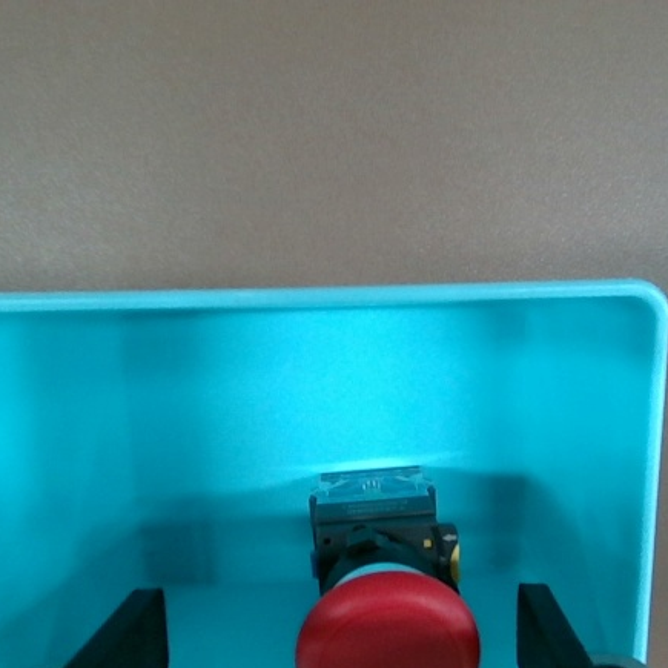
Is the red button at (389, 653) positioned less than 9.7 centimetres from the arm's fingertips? yep
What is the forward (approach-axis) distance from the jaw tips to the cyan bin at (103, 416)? approx. 1.4 centimetres
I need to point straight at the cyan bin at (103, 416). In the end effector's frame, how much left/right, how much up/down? left 7.2 centimetres / up 4.9 centimetres
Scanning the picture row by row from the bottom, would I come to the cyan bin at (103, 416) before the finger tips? nope
